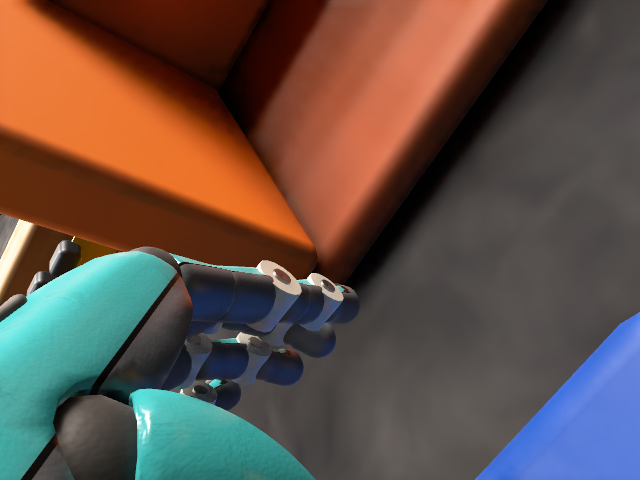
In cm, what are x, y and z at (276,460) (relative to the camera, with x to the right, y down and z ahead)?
(-0.5, 2.4, 6.1)

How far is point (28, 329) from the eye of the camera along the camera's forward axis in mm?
61

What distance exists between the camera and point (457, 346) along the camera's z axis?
0.199 m

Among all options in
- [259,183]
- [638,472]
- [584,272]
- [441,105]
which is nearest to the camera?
[638,472]

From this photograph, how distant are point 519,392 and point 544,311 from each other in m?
0.026

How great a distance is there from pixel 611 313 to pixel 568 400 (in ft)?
0.195

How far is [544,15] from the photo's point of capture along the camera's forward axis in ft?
0.709

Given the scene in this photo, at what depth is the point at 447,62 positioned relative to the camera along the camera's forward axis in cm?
22.0

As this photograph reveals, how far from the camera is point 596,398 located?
108 mm

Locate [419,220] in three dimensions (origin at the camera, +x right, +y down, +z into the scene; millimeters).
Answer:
(41, -8, 234)

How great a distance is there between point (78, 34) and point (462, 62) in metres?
0.212

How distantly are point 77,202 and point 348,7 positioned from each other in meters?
0.180

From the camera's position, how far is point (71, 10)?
0.342 m

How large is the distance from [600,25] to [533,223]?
7.2cm

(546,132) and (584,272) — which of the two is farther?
(546,132)

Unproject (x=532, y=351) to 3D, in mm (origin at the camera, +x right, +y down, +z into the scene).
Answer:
(66, 35, 177)

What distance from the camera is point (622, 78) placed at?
18.2 cm

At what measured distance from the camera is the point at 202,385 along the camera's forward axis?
0.431 feet

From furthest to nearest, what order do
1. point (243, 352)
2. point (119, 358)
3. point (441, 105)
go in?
point (441, 105) → point (243, 352) → point (119, 358)

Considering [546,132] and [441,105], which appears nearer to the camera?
[546,132]

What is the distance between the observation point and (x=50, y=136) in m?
0.183

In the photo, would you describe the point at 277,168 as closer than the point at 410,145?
No

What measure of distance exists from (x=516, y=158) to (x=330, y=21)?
0.150 m
